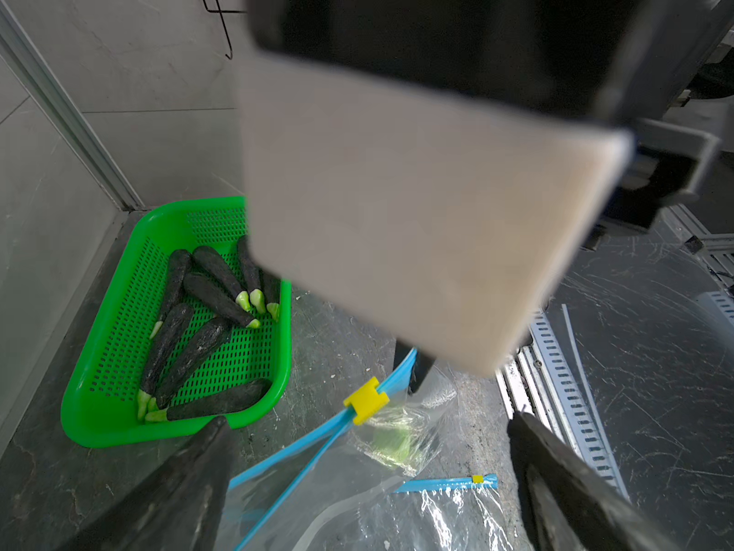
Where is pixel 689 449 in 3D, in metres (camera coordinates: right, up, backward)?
(0.461, -0.233, -0.442)

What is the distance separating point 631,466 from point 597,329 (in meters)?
0.199

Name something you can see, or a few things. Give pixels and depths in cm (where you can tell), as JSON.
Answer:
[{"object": "yellow slider", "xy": [364, 399]}, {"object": "green basket", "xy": [91, 430], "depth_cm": 36.9}]

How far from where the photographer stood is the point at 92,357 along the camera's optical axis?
0.410m

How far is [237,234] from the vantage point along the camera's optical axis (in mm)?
617

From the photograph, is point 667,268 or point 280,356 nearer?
point 280,356

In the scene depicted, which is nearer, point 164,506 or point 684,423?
point 164,506

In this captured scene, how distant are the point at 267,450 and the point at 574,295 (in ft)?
1.922

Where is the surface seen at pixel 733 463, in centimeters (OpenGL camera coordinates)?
(51.4, -24.6, -43.3)

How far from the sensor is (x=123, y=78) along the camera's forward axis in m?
0.544

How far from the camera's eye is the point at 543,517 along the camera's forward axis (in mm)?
82

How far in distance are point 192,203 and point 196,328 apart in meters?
0.217

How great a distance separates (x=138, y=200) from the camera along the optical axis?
731 mm

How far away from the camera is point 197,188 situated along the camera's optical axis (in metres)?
0.744

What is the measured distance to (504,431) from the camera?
0.454 m

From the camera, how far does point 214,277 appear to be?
566 millimetres

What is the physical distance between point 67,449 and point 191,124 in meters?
0.546

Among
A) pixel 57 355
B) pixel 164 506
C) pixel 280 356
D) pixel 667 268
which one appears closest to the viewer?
pixel 164 506
